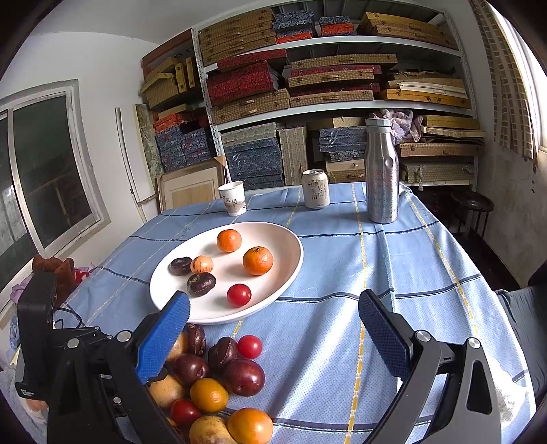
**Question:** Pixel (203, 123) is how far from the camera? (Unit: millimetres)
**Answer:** 1445mm

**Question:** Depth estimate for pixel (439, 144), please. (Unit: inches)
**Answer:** 35.5in

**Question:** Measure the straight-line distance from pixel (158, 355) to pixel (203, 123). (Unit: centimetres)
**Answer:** 173.6cm

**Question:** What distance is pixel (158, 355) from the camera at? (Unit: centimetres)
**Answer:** 7.1cm

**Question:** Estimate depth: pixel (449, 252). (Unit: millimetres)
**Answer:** 251mm

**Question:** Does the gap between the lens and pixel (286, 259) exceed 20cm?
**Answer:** yes

